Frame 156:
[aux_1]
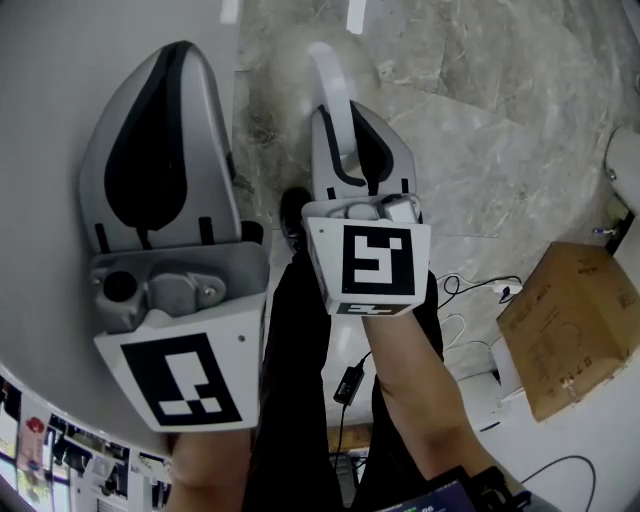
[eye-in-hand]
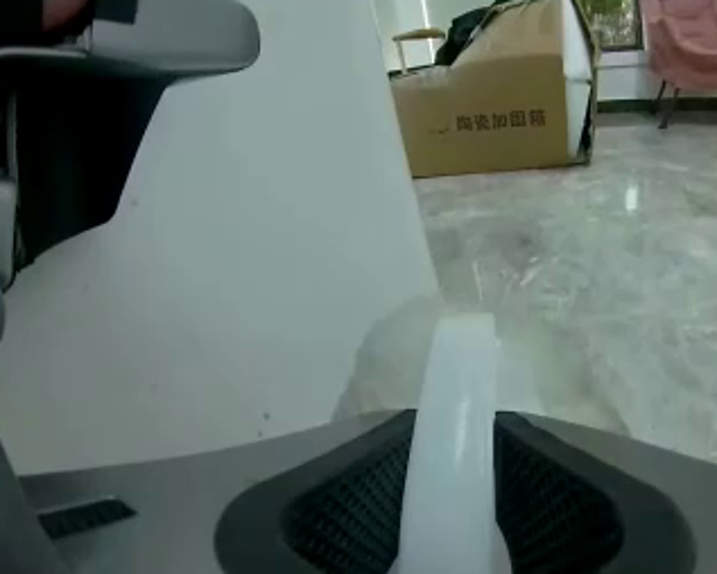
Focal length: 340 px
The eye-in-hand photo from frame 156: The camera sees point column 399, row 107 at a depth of 1363 mm.
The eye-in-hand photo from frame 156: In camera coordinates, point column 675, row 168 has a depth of 802 mm.
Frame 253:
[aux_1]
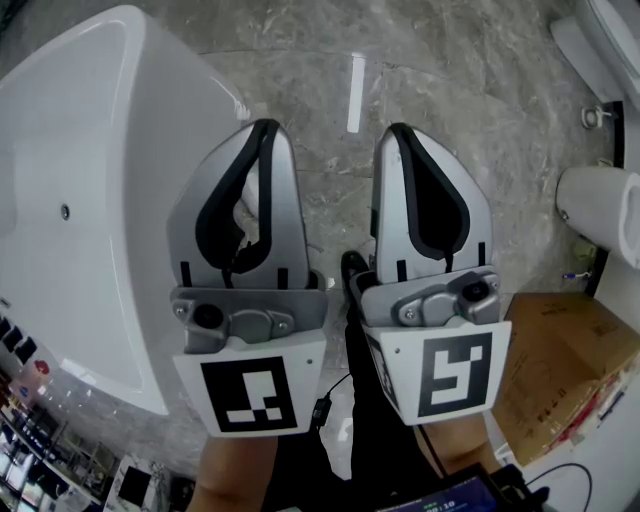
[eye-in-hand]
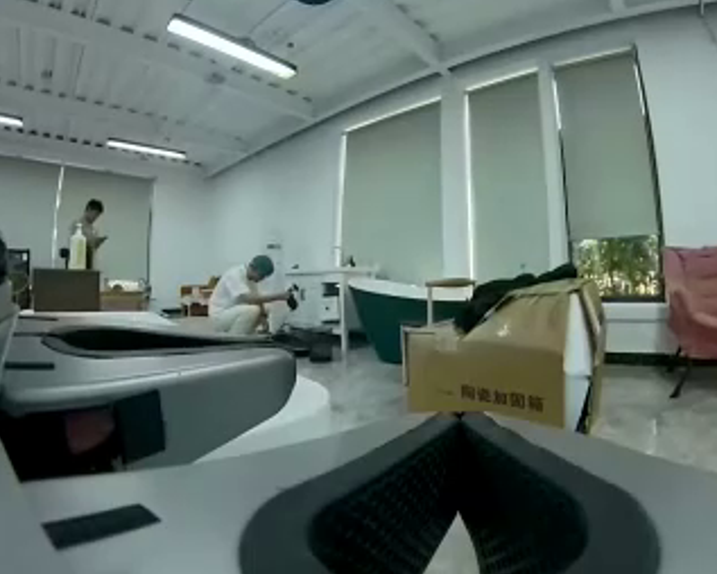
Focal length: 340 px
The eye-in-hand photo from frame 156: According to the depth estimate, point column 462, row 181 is 1281 mm from the camera.
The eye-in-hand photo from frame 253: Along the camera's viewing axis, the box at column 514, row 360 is 1203 mm out.
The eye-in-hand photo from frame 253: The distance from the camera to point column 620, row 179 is 2017 mm.
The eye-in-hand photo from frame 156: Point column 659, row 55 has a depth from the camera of 1106 mm.
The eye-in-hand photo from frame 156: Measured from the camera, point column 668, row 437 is 282 mm away.
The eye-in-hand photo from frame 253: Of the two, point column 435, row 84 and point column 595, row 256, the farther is point column 435, row 84.
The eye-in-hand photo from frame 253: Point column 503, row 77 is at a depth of 2631 mm.
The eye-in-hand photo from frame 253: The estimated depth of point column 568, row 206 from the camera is 2358 mm.
